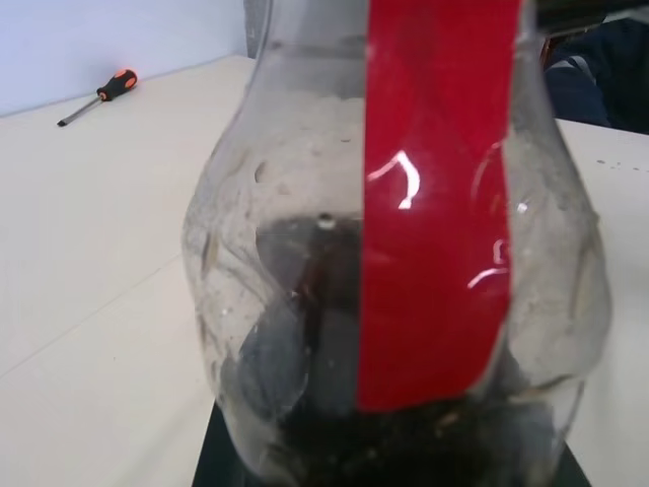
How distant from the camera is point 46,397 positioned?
0.20 meters

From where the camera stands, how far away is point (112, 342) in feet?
0.74

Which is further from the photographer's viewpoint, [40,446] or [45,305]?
[45,305]

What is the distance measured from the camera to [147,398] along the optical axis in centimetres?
20.1

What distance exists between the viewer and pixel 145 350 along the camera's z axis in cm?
22.4

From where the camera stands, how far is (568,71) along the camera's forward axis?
2.727ft

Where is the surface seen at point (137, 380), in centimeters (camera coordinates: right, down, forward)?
(-9.7, 7.1, 20.8)

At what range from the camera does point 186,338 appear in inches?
9.12

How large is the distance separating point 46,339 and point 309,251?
17.7 centimetres

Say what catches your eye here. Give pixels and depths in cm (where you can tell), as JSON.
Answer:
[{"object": "bottle", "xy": [406, 263]}, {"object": "screwdriver", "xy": [120, 84], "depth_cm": 57.1}]

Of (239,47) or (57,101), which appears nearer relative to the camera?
(57,101)

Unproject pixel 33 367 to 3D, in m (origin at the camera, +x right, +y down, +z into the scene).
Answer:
(-0.155, 0.066, 0.212)

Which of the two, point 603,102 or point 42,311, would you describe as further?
point 603,102

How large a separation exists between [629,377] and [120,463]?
10.51 inches

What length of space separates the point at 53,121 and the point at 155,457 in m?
0.47

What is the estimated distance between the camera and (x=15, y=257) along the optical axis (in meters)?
0.28

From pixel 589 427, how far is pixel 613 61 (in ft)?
3.08

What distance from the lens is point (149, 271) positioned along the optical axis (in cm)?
27.5
